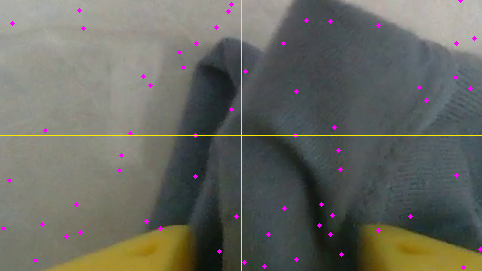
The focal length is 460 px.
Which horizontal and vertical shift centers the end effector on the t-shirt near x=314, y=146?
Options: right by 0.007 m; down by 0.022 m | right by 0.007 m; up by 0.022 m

right by 0.007 m; up by 0.022 m

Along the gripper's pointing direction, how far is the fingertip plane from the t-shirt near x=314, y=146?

0.005 m

